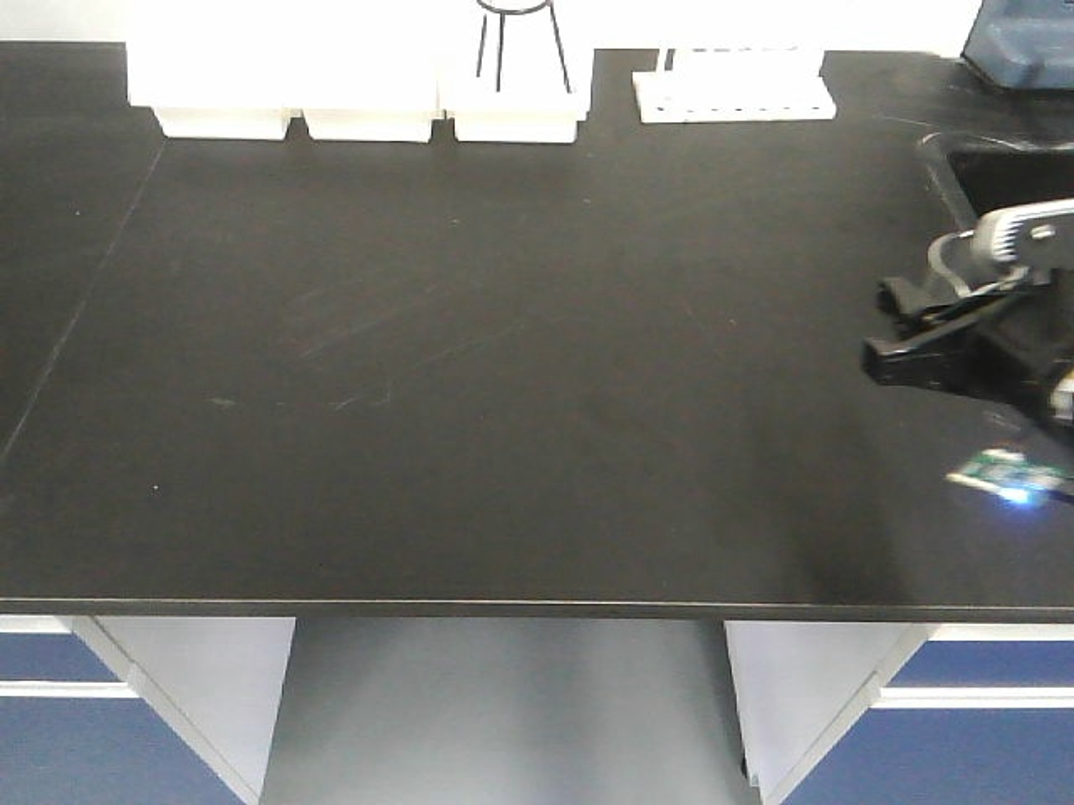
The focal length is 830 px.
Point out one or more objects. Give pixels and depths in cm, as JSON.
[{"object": "black wire tripod stand", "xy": [556, 32], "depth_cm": 101.6}, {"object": "large white storage box", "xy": [180, 54], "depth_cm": 92.6}, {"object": "blue device", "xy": [1011, 42], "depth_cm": 96.0}, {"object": "white test tube rack", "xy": [702, 84], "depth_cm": 93.8}]
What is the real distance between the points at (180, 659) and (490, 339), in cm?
46.2
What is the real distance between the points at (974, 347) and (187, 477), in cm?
54.0
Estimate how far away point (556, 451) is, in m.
0.639
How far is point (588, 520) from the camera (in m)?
0.601
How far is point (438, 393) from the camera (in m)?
0.681
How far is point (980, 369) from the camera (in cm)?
43.4
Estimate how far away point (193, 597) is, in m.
0.564
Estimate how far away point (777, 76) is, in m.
0.941
